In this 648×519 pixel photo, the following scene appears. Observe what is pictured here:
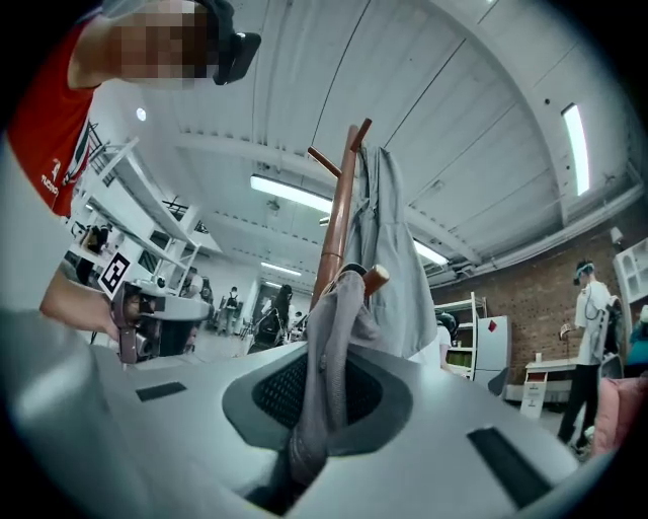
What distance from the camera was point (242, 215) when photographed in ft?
9.823

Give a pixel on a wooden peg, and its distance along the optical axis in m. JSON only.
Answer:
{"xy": [378, 276], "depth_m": 0.118}

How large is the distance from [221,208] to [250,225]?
75.1cm

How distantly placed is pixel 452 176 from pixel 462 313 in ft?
10.365

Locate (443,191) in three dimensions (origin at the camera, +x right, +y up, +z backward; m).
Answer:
(1.605, 0.924, -1.648)

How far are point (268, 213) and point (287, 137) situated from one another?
5.220 feet

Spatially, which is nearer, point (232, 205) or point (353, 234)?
point (353, 234)

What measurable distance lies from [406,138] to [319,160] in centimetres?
164.8

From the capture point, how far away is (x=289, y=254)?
4129mm

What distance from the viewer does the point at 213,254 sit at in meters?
4.283

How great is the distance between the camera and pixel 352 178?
0.285 meters

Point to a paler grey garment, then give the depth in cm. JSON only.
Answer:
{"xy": [394, 244], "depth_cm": 23.3}

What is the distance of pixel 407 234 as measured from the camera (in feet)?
0.799

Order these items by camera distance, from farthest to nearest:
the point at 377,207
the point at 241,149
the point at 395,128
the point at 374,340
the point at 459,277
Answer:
the point at 459,277
the point at 241,149
the point at 395,128
the point at 377,207
the point at 374,340

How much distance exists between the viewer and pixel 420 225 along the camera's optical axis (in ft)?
7.123

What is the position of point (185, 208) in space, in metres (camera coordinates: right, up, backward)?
(-3.357, 1.244, -2.841)

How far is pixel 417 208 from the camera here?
2059 mm

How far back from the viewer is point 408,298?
0.634 ft

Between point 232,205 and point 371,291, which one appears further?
point 232,205
